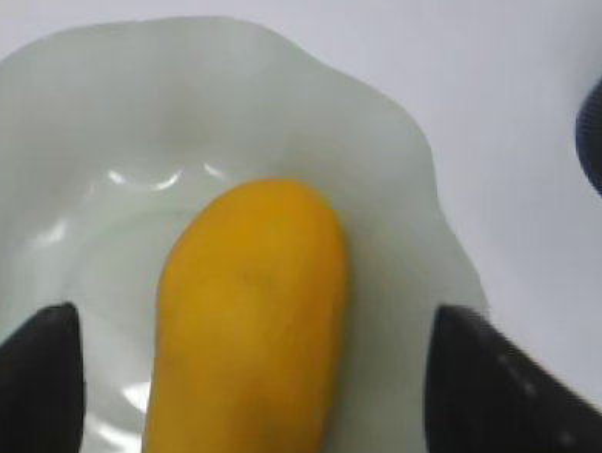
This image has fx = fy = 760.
**Question:** Tell me how much more distant the surface at (347, 70) is than the mango at (248, 338).
**Answer:** 88 mm

**Question:** farther from camera: the surface at (584, 452) or the surface at (479, 230)?
**Answer:** the surface at (479, 230)

**Question:** What's the straight distance from the mango at (248, 338) over to the surface at (394, 285)?
**Answer:** 57 mm

**Question:** Who is nearer to the camera, the surface at (439, 5) or the surface at (62, 134)?
**Answer:** the surface at (62, 134)

**Question:** How far is the surface at (394, 285) from me, looking through this camera?
**Answer:** 266 mm

**Question:** Could you work out the distance between the surface at (584, 452) and the surface at (479, 230)?
**Answer:** 228 mm

**Question:** How far away from the viewer does the surface at (377, 404) sit?
**Answer:** 255 mm

